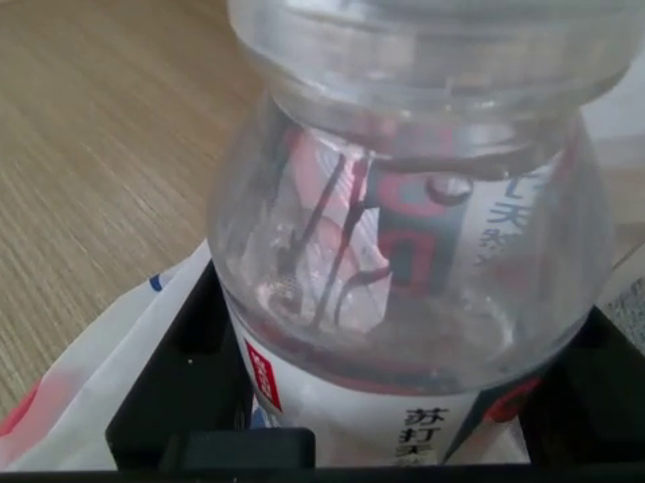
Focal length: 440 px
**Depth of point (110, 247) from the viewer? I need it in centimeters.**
Roughly 20.1 cm from the viewpoint.

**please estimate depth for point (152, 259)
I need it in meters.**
Close to 0.199 m.

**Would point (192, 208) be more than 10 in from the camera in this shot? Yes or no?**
No

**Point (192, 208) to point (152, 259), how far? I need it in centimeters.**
Roughly 3.2 cm.

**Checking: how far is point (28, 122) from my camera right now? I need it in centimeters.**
It's 24.6 cm away.

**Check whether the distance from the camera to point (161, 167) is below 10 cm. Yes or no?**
No

